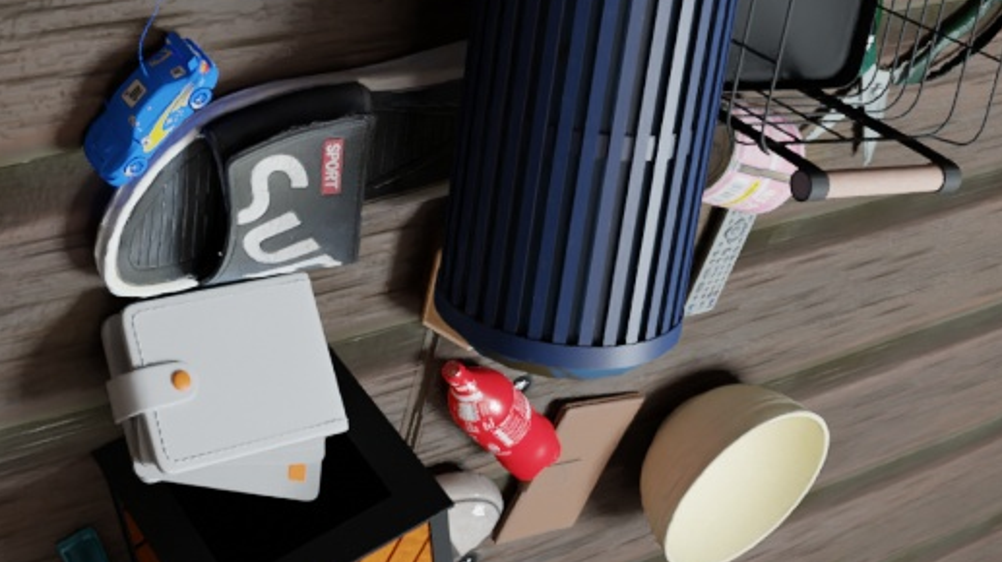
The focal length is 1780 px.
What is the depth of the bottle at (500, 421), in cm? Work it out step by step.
Edges: (445, 360), (545, 470)
True size ≈ 9.3 cm
Size in pixels = √((545 - 445)² + (470 - 360)²) = 149 px
Depth = focal length · true size / size in pixels = 1780 · 9.3 / 149 = 111.1 cm
